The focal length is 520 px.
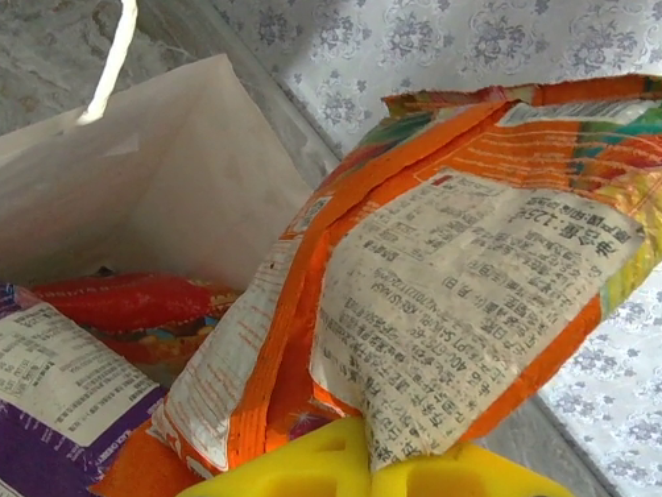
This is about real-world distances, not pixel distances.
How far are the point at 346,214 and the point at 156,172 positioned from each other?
211mm

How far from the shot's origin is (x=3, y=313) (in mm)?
199

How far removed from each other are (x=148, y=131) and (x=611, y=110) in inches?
7.67

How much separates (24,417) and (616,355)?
564mm

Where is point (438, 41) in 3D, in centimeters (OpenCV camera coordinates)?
(10.1, -19.4, 47.4)

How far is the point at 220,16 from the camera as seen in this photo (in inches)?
23.55

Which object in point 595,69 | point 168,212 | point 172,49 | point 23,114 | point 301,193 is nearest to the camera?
point 301,193

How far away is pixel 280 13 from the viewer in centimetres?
56.0

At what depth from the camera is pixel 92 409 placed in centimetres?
17.7

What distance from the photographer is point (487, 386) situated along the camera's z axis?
71 mm

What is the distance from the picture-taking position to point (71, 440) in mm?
167

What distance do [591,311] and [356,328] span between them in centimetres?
3.8

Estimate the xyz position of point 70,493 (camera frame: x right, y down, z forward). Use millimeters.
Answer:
(-79, 74, 161)

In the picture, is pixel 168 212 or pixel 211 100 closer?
pixel 211 100

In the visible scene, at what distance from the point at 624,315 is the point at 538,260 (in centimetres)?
51.9

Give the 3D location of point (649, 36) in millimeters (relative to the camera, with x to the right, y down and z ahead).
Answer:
(244, -163, 375)

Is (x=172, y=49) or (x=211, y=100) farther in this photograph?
(x=172, y=49)

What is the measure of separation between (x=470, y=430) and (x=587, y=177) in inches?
1.91

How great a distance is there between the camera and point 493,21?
43.5cm

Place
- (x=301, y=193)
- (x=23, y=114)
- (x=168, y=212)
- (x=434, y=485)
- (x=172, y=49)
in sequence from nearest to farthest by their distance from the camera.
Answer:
1. (x=434, y=485)
2. (x=301, y=193)
3. (x=168, y=212)
4. (x=23, y=114)
5. (x=172, y=49)

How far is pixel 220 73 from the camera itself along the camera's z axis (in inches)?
8.74

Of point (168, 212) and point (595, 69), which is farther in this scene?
point (595, 69)

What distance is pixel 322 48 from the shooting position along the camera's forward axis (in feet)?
1.81
